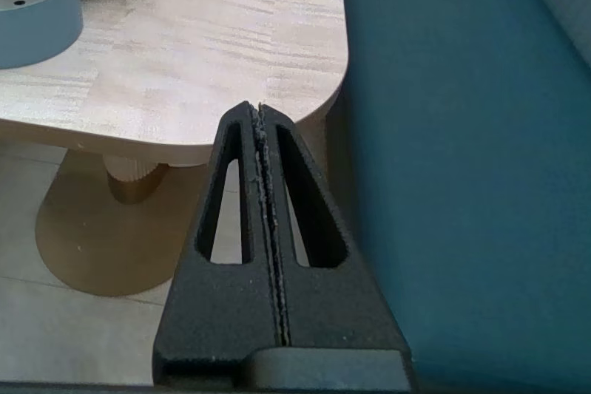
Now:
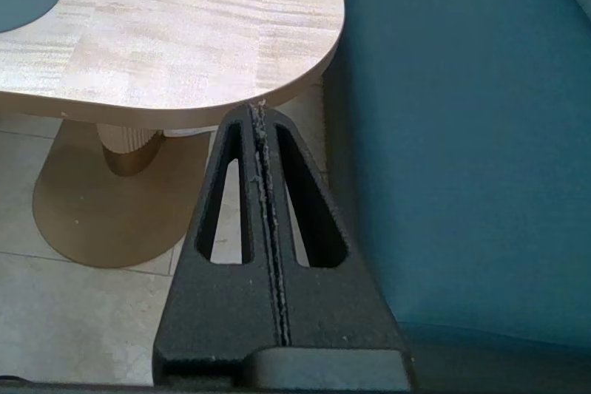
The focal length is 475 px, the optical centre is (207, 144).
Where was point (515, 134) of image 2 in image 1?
[514, 175]
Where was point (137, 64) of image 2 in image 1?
[151, 101]
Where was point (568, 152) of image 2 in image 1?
[567, 195]
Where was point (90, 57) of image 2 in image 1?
[107, 92]
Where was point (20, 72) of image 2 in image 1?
[40, 104]
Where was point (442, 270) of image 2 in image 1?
[442, 310]
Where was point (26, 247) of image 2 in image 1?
[27, 272]
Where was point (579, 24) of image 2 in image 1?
[578, 70]
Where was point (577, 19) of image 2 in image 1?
[576, 65]
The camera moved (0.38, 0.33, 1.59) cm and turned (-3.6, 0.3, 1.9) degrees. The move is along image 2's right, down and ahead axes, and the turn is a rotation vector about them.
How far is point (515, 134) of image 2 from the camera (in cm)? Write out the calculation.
In image 1: (514, 175)
Lens distortion: small
With the camera's turn undone = (514, 175) rotated by (3.6, -0.3, -1.9) degrees = (510, 135)
Shift in x = 510 - 515 = -5 px, too small to triangulate
Depth ≈ 69.7 cm
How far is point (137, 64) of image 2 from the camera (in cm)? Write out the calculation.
In image 1: (151, 101)
Lens distortion: small
With the camera's turn undone = (151, 101) rotated by (3.6, -0.3, -1.9) degrees = (146, 73)
Shift in x = 146 - 137 = 9 px, too small to triangulate
Depth ≈ 31.9 cm
